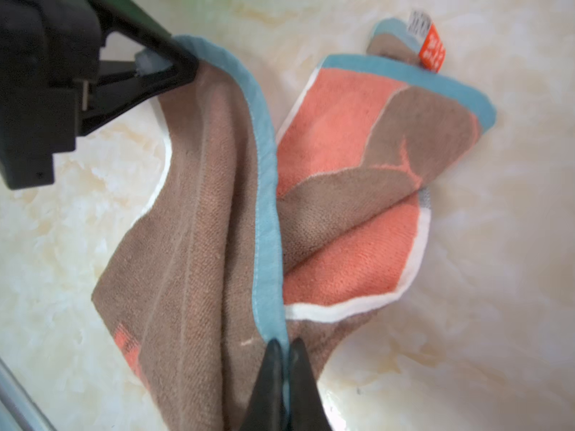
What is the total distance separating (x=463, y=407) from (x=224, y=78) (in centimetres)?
24.1

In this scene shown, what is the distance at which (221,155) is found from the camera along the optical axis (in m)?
0.143

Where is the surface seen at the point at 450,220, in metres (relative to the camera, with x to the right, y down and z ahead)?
(0.107, 0.003, 0.161)

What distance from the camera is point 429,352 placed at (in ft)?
0.497

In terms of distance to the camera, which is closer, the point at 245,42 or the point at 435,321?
the point at 435,321

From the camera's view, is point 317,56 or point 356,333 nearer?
point 356,333

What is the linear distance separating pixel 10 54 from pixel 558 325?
0.265 metres

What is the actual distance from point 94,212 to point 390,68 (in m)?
0.259

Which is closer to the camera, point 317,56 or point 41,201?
point 317,56

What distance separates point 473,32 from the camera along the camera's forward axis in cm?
17.7

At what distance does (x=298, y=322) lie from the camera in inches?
4.07

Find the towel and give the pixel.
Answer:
[201,243]

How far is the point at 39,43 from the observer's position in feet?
0.216

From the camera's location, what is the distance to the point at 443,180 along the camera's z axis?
16.5cm

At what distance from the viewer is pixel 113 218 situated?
0.670 feet

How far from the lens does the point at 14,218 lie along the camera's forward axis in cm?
22.2

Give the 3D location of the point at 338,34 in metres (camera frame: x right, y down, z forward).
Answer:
(0.041, -0.136, 0.194)

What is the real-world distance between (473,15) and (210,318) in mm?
259
